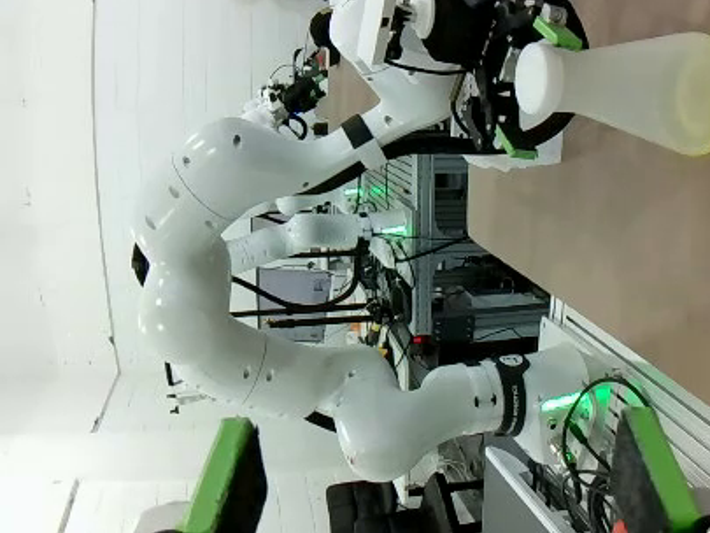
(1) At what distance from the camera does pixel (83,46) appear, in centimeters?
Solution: 361.8 centimeters
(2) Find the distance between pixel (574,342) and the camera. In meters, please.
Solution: 0.971 meters
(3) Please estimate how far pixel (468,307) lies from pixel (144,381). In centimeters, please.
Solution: 289.8 centimeters
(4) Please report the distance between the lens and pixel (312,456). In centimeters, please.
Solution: 396.1 centimeters
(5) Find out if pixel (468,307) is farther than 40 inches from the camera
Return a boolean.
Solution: true
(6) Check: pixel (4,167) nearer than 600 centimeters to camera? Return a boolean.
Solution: true
